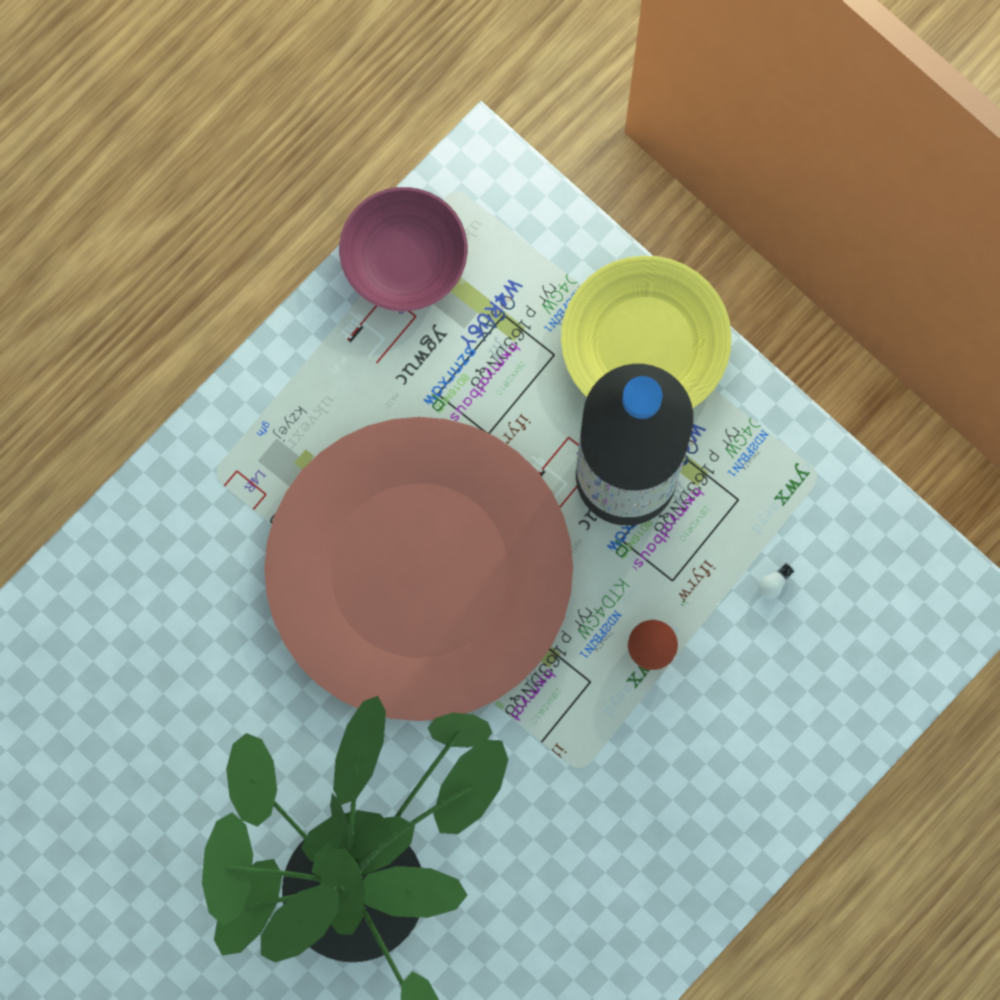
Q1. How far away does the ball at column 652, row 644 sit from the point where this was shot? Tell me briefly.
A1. 268 cm from the camera.

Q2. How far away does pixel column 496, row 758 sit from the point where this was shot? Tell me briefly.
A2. 232 cm from the camera.

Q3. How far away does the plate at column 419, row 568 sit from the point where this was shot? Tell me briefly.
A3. 273 cm from the camera.

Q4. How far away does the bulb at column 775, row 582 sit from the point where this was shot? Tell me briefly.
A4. 272 cm from the camera.

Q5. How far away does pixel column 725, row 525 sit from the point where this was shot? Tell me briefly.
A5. 275 cm from the camera.

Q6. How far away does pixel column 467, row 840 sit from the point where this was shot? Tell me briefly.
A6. 269 cm from the camera.

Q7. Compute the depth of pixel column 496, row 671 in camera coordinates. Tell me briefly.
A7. Approximately 271 cm.

